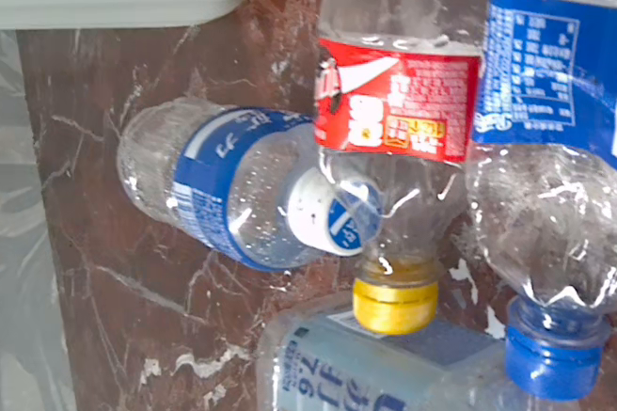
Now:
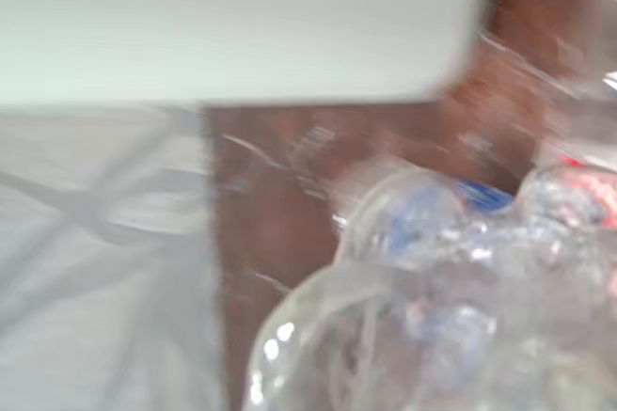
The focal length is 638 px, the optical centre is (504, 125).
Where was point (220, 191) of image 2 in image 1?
[49, 179]
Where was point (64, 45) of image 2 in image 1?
out of view
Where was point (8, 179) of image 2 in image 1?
out of view
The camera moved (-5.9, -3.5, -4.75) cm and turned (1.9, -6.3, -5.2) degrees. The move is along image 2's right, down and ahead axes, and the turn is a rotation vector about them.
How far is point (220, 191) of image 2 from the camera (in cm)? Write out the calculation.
Same point in image 1: (49, 179)
Lens distortion: small
Corrected for the turn = (49, 179) rotated by (-1.9, 6.3, 5.2) degrees = (143, 160)
Disparity in x = 143 - 220 = -77 px
Pixels from centre = 143 - 504 = -361 px
Depth = (focal length * move right - pixels from centre * move ahead) / disparity = (638 * (-5.9) - (-361) * (-4.75)) / (-77) = (-3764.2 - 1714.75) / (-77) = -5478.95 / (-77) = 71.2 cm
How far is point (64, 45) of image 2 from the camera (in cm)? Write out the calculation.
Same point in image 1: out of view, so can't triangulate
Depth by eye ≈ 23.5 cm
